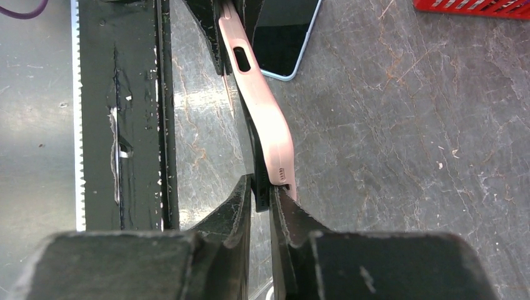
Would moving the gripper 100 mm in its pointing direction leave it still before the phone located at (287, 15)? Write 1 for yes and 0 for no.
1
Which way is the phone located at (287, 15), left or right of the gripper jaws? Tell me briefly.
I'm going with right.
